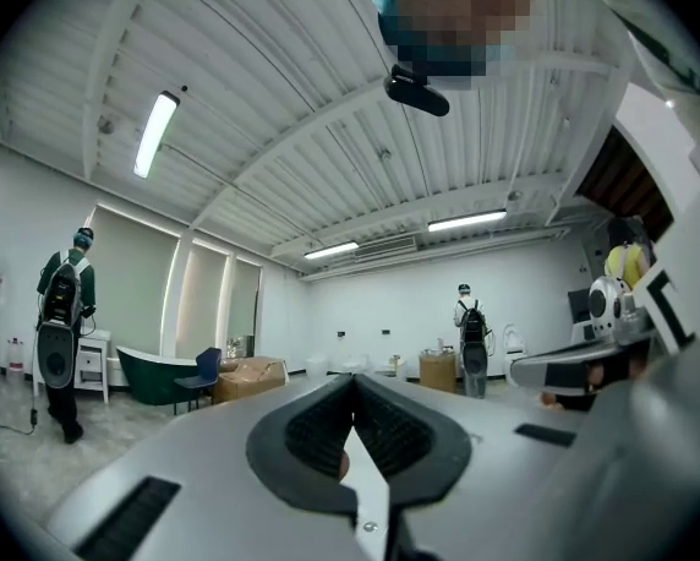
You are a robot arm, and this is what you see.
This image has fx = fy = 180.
**Could you figure out which of the spot at pixel <446, 294> and the spot at pixel <446, 384> is farther away?**
The spot at pixel <446, 294>.

**how far is it the spot at pixel <446, 384> to the spot at pixel <373, 136>
Say it as you would aloud.**
Three hundred forty-six centimetres.

**The spot at pixel <236, 195> is how far from the camera? Say it as you would aloud.**
Two hundred twenty-nine centimetres.

